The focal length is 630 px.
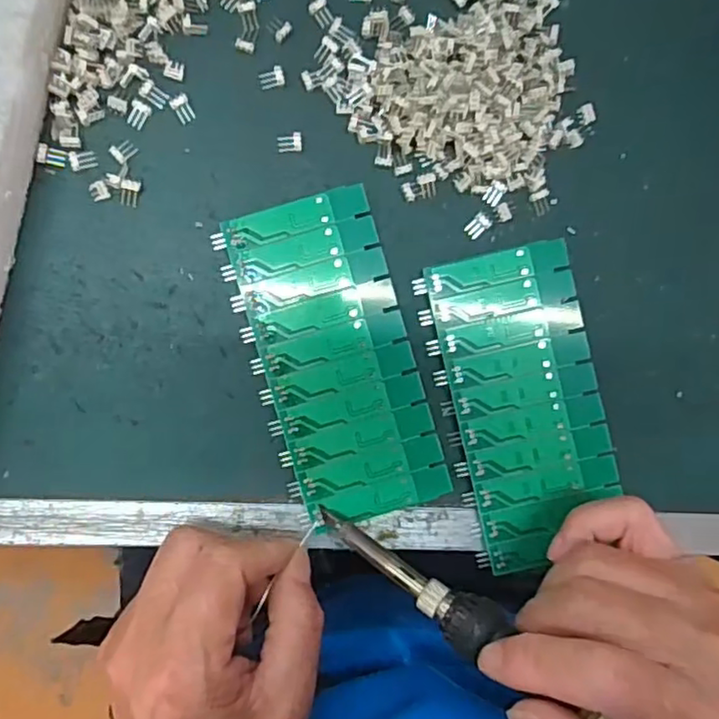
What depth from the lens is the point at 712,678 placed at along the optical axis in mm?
199

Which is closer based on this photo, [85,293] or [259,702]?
[259,702]

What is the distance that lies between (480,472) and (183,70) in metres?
0.22

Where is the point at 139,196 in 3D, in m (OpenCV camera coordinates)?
(-0.095, -0.070, 0.267)

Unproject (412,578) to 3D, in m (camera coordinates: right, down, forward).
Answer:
(0.020, 0.086, 0.246)

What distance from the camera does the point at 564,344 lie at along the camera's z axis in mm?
281

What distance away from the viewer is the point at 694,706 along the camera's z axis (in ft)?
0.62

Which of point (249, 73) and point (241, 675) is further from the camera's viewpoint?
point (249, 73)

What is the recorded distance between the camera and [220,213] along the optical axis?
273mm

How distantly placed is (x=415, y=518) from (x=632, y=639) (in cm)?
10.2

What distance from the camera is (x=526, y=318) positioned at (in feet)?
0.92

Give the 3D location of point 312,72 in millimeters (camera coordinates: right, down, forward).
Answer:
(-21, -125, 274)

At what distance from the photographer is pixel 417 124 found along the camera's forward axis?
27.4 cm

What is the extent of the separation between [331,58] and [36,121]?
0.13 m

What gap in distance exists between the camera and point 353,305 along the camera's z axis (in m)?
0.27

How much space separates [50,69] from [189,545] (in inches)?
7.85

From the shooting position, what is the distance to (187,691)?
8.15 inches

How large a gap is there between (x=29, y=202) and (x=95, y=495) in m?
0.13

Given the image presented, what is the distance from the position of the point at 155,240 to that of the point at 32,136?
6.2 cm

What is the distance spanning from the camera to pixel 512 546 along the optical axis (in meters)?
0.28
